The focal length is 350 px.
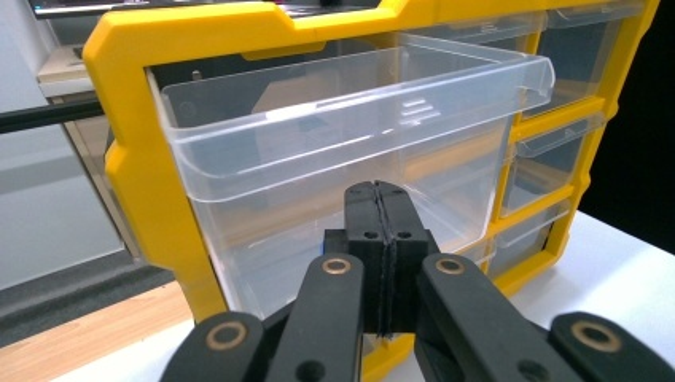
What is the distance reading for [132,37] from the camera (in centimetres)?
11.7

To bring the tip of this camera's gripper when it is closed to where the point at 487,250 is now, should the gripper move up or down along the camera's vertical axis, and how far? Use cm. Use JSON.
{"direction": "down", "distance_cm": 4.6}

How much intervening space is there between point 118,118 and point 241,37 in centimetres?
5.4

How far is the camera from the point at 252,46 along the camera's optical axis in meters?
0.135

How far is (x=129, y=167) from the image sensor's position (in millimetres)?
132

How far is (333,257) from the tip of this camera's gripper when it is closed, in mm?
38

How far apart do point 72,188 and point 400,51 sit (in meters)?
1.332

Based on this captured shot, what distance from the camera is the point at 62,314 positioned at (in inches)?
43.88

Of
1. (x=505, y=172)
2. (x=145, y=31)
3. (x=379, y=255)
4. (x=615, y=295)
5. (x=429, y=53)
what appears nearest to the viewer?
(x=379, y=255)

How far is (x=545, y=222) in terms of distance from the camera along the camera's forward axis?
33.9cm

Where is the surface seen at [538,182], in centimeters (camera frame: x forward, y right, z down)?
(31.4, 18.6, -0.7)

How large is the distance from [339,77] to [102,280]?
4.542ft

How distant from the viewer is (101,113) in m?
0.857

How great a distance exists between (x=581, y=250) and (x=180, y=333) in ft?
1.531

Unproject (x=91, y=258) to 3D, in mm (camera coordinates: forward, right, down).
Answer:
(1245, -890, 250)

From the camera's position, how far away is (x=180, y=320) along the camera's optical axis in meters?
0.376

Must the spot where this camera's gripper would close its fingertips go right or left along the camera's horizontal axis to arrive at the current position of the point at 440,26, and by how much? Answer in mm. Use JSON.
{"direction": "right", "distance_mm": 47}

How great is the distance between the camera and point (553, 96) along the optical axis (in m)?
0.284

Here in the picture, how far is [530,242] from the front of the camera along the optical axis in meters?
0.363

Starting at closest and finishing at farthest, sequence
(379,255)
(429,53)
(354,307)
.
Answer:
1. (354,307)
2. (379,255)
3. (429,53)

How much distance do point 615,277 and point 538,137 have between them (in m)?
0.207

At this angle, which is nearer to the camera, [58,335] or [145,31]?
[145,31]

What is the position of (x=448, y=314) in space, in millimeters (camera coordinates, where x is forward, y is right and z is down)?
(61, 20, 22)

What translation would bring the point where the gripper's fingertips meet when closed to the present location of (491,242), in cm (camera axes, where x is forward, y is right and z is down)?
(18.3, 12.3, 3.9)

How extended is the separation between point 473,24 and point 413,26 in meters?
0.050

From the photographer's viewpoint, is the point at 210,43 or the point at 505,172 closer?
the point at 210,43

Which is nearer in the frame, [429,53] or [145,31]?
[145,31]
